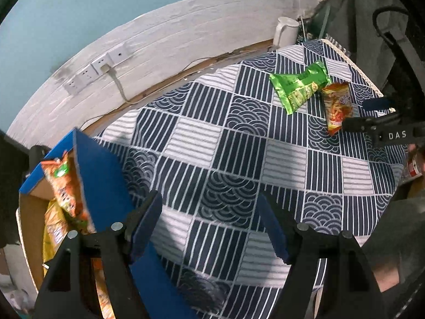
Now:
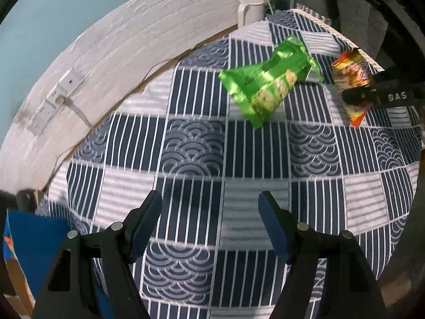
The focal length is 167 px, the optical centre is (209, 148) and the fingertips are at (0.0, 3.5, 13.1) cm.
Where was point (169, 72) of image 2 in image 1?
[235, 66]
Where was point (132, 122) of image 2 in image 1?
[208, 91]
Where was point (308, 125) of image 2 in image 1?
[320, 119]
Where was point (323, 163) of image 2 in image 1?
[329, 144]
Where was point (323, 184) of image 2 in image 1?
[327, 156]
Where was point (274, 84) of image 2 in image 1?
[304, 88]
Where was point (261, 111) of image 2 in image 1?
[293, 103]
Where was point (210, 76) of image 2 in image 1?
[262, 75]
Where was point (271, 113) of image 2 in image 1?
[299, 106]
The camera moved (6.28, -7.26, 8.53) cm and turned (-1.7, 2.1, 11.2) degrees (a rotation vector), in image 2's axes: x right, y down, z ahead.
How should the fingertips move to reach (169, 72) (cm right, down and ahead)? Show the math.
Match in image 1: (235, 66)
Lens distortion: too large to triangulate
Estimated depth ≈ 20.8 cm
Right of the camera ≈ -5.5 cm
Down from the camera ≈ -10.5 cm
From the fingertips = (right, down, depth) − fingertips = (-5.5, -10.5, 20.8) − (0.0, 3.5, 13.1) = (-5.5, -14.0, 7.7) cm
Would closing now pinch that exact spot? no
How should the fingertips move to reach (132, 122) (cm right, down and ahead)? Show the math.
Match in image 1: (208, 91)
Lens distortion: too large to triangulate
Estimated depth ≈ 19.1 cm
Right of the camera ≈ -9.5 cm
Down from the camera ≈ -3.2 cm
From the fingertips = (right, down, depth) − fingertips = (-9.5, -3.2, 19.1) − (0.0, 3.5, 13.1) = (-9.5, -6.7, 6.0) cm
Would closing now pinch that exact spot? no
